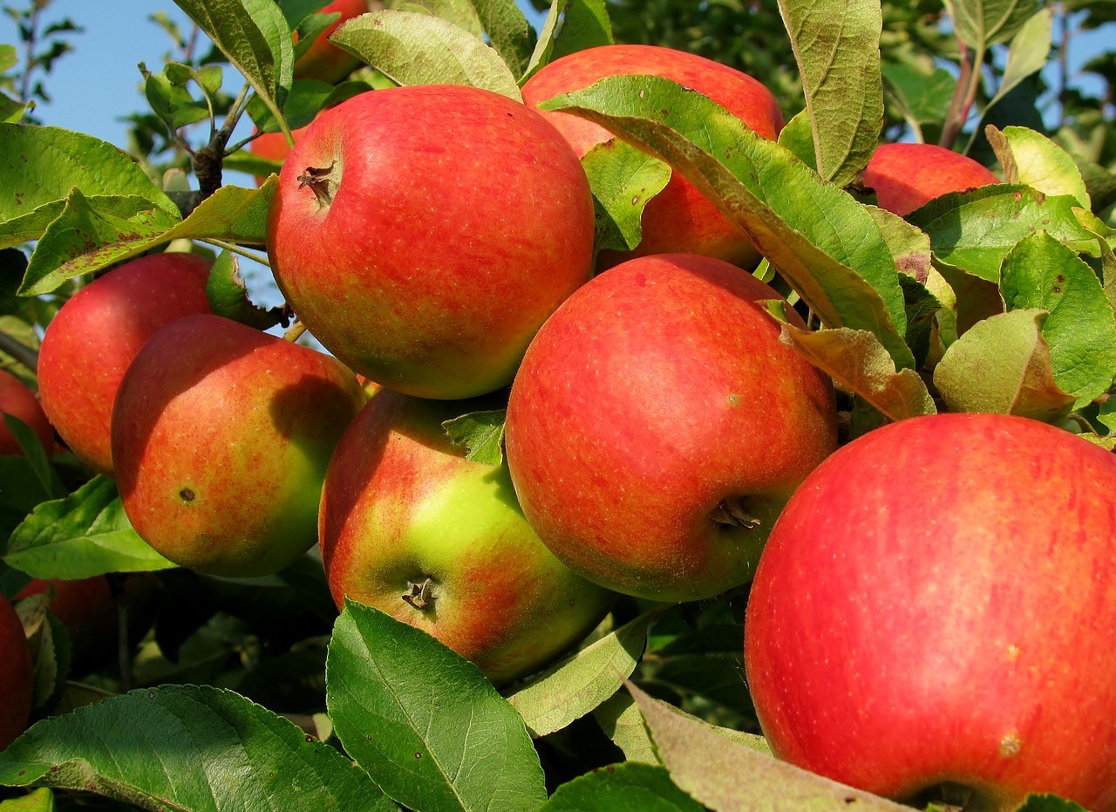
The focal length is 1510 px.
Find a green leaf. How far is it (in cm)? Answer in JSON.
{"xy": [761, 200], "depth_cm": 30.9}
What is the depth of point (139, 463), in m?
0.41
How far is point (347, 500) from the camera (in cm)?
38.7
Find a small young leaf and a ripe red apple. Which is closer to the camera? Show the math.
Small young leaf: pixel (425, 51), depth ≈ 40.4 cm
Ripe red apple: pixel (663, 428), depth ≈ 31.6 cm
Comparison: 31.6 < 40.4
Answer: ripe red apple
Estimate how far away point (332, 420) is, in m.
0.42
